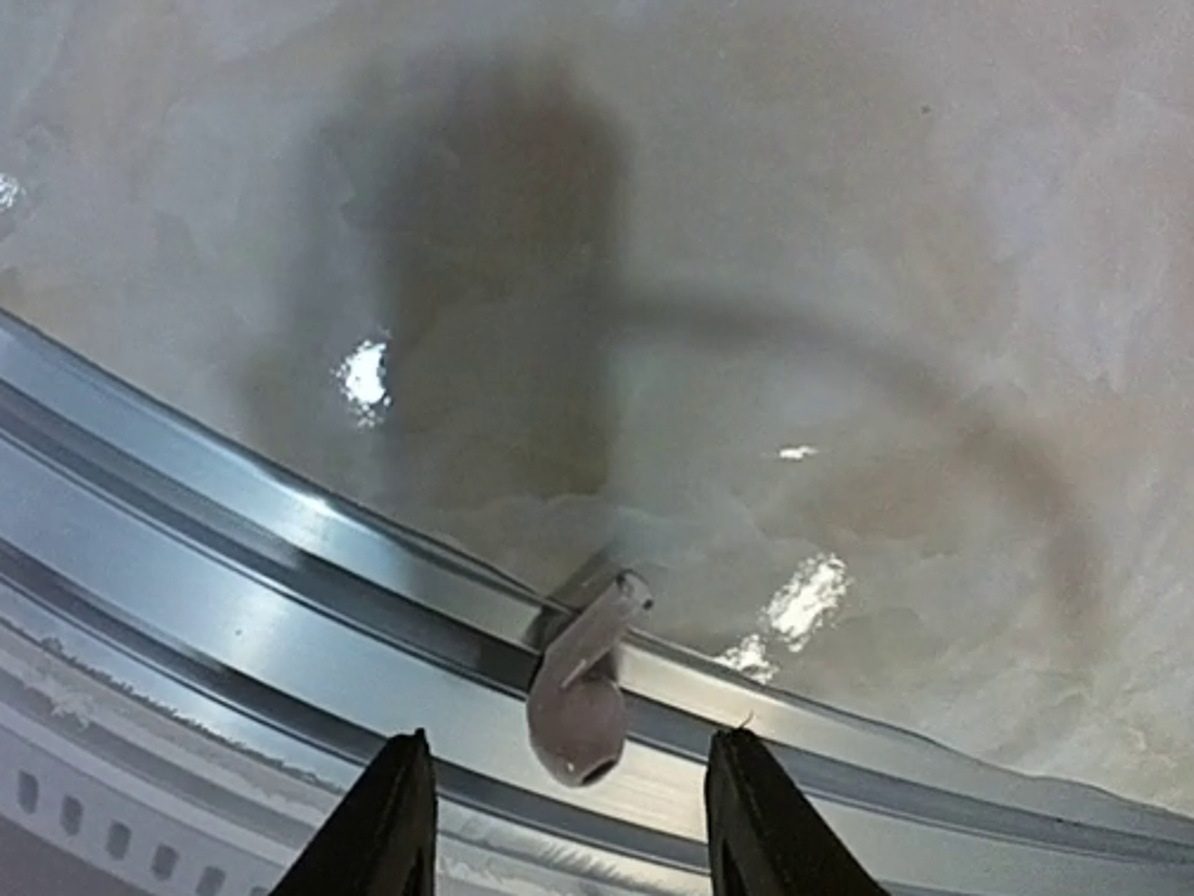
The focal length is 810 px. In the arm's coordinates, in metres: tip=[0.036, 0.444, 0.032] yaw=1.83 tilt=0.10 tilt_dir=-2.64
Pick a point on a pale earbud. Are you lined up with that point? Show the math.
Pale earbud: pixel (574, 707)
Going straight down, the gripper lands at: (570, 702)
Offset right in the picture ≈ 0.001 m
Offset up in the picture ≈ -0.001 m
Picture right, in the arm's axes = (cos(yaw), sin(yaw)) = (cos(1.83), sin(1.83)) = (-0.256, 0.967)
Picture up, in the arm's axes = (-sin(yaw), cos(yaw)) = (-0.967, -0.256)
Move = offset right × picture right + offset up × picture up = 0.001 × (-0.256, 0.967) + (-0.001) × (-0.967, -0.256) = (0.001, 0.001) m
New position = tip + move = (0.036, 0.444) + (0.001, 0.001) = (0.037, 0.445) m
Distance to move = √(0.001² + 0.001²) = 0.001 m
Lined up (within 0.02 m)? 0.001 < 0.02, so yes
